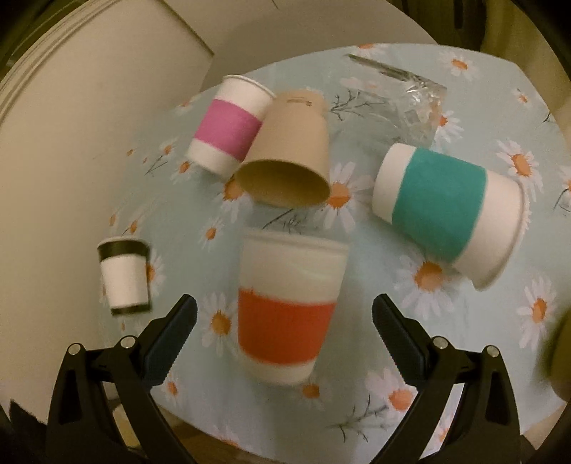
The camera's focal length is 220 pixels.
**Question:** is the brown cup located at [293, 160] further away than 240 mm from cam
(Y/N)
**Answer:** N

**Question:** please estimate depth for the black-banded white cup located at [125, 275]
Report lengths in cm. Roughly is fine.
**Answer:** 20 cm.

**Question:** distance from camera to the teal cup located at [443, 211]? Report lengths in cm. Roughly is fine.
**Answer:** Looks like 9 cm.

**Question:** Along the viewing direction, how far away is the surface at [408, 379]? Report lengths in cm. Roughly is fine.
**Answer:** About 6 cm.

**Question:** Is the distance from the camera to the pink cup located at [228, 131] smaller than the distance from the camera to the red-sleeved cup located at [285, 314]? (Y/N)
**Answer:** N

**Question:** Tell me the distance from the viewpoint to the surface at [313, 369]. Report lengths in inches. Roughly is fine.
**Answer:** Roughly 6 in.

